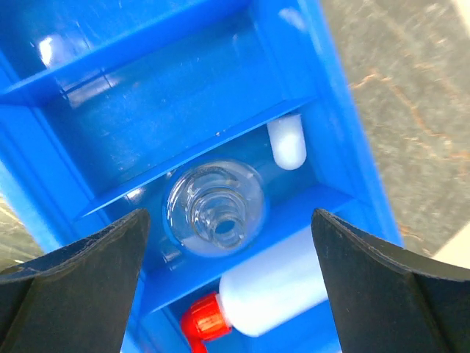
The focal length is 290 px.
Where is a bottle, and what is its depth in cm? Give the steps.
Pixel: (279, 282)
Edge pixels: (238, 265), (272, 328)
Span in pixels = sqrt((272 - 238)**2 + (328 - 265)**2) = 72 px
True span ~ 5.8 cm
Depth = focal length * true span / span in pixels = 290 * 5.8 / 72 = 23.4 cm
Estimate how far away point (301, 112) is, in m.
0.234
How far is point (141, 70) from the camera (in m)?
0.223
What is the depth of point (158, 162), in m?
0.238
